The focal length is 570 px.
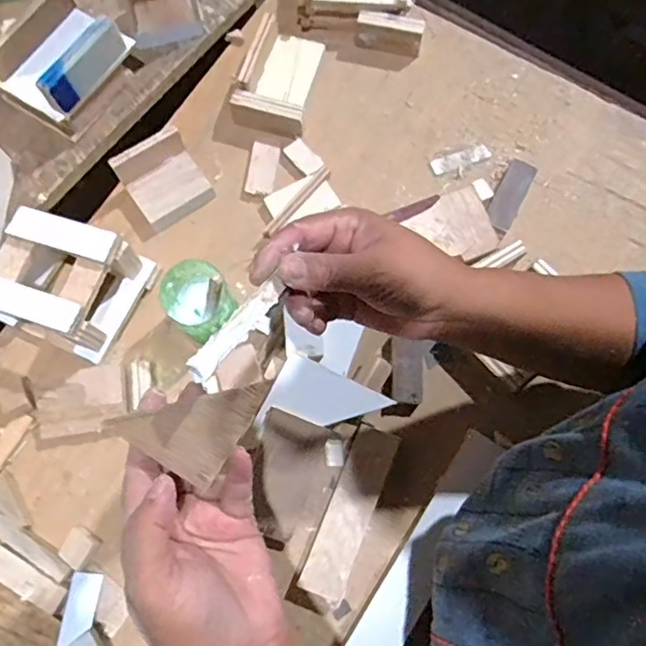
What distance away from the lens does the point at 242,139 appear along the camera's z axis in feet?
1.969

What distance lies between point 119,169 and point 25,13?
0.613 feet

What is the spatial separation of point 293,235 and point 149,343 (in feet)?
0.877

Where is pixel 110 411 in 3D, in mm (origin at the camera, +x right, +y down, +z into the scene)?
(-188, 78, 506)

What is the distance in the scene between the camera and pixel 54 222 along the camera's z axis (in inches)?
18.99

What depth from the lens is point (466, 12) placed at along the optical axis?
140.0 cm

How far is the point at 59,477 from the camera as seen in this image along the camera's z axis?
507mm

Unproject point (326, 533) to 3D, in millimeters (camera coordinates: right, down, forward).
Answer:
(3, 175, 475)

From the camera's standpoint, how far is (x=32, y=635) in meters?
0.461

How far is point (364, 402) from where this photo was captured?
19.51 inches

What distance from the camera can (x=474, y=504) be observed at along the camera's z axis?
0.400 meters

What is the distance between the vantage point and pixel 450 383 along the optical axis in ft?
1.734

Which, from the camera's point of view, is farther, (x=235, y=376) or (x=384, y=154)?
(x=384, y=154)

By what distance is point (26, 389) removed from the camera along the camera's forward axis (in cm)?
51.7

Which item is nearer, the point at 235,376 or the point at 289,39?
the point at 235,376

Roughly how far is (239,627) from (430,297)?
0.202m

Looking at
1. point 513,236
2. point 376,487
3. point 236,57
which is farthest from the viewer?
point 236,57

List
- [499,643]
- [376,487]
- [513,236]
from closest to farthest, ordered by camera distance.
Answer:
[499,643], [376,487], [513,236]

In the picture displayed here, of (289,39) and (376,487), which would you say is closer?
(376,487)

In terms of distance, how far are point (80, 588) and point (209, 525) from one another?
226 millimetres

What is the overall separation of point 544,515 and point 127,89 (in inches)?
21.69

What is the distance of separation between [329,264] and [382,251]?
3.3 centimetres

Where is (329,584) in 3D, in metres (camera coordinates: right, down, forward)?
(0.006, 0.213, 0.465)
